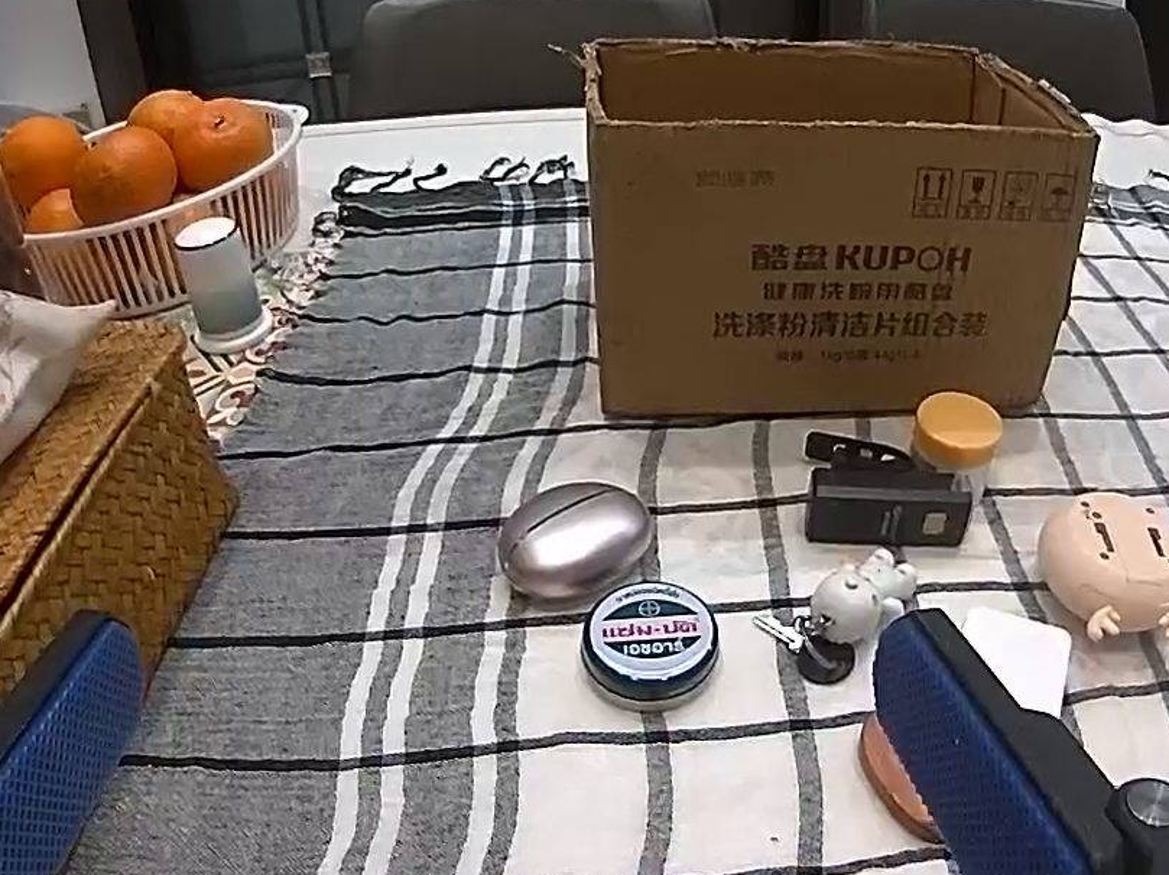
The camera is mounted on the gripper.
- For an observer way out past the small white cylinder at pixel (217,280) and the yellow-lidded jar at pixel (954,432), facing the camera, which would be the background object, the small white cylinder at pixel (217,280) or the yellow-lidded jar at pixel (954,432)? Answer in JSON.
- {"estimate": "the yellow-lidded jar"}
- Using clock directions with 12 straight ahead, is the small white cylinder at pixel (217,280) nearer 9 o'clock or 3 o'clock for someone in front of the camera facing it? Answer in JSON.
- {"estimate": "3 o'clock"}
